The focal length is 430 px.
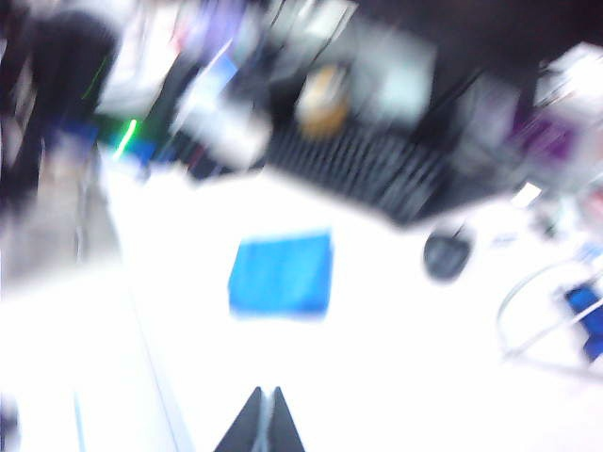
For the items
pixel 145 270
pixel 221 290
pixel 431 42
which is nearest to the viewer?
pixel 431 42

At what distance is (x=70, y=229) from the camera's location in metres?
1.959

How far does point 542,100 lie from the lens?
597 millimetres

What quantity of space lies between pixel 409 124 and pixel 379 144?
0.114m

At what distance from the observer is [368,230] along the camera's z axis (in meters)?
0.669

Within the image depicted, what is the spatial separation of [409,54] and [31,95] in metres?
0.689

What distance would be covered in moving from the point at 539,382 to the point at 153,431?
3.570ft

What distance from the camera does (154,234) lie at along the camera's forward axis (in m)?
0.724

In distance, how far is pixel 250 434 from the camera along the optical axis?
8.1cm

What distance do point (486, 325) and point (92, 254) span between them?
1706 millimetres

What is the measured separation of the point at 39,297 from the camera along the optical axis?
165.6 cm

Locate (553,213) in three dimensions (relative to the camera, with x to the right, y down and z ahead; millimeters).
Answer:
(363, -17, 635)

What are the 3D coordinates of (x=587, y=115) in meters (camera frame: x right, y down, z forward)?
(0.359, -0.140, 0.550)

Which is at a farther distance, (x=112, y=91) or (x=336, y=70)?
(x=336, y=70)

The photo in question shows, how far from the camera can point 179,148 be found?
0.367 m

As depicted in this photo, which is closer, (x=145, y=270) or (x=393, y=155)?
(x=145, y=270)

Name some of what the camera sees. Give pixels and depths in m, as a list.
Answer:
- rag (281, 273): 0.603 m

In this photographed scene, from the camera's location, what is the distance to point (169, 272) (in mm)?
649
